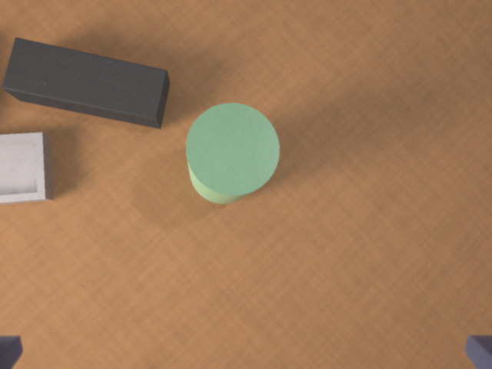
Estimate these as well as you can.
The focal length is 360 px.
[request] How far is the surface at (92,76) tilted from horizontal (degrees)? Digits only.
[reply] 0
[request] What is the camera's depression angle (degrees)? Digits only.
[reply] 80
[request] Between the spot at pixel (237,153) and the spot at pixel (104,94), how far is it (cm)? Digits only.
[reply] 11
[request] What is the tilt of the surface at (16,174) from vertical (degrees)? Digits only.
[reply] 90
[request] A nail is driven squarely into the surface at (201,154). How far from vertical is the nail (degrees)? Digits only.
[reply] 0
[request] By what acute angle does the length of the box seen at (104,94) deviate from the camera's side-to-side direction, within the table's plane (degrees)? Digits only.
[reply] 10
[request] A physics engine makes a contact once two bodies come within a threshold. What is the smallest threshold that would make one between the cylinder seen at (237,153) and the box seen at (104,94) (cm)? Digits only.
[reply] 3
